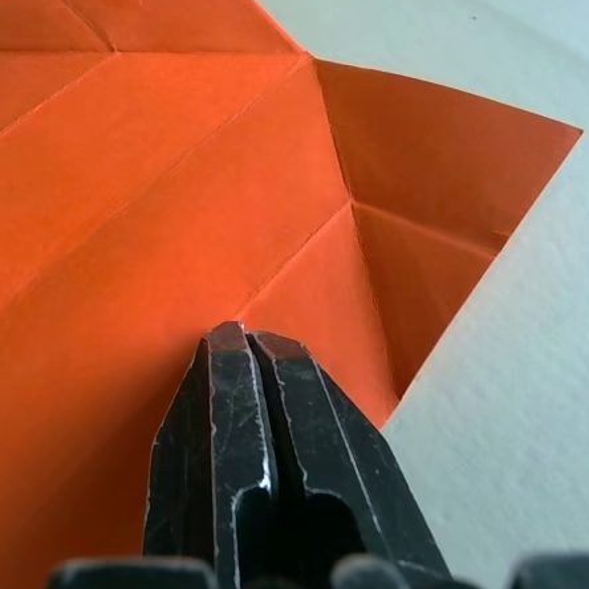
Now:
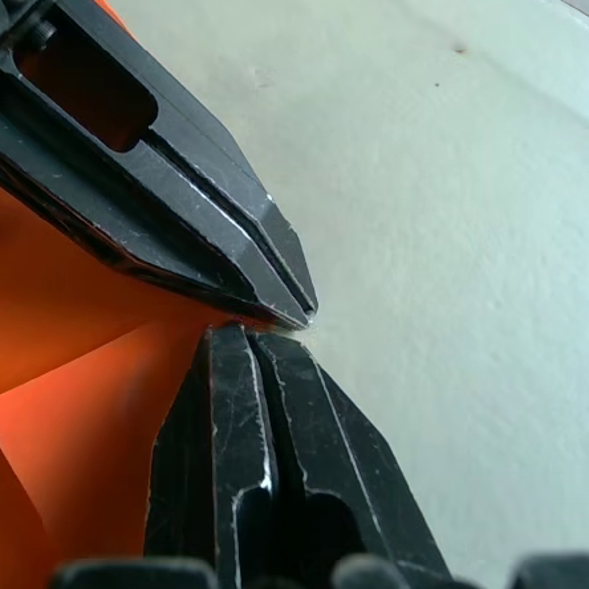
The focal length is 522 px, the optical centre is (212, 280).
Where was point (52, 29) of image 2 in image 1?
out of view
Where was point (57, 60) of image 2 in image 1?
out of view
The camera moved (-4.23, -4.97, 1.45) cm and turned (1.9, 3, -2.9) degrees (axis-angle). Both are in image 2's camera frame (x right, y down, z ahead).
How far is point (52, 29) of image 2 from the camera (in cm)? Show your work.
Match in image 1: out of view, so can't triangulate
Estimated depth: about 8.5 cm
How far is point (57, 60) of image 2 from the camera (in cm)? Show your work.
Match in image 1: out of view, so can't triangulate
Estimated depth: about 9.1 cm
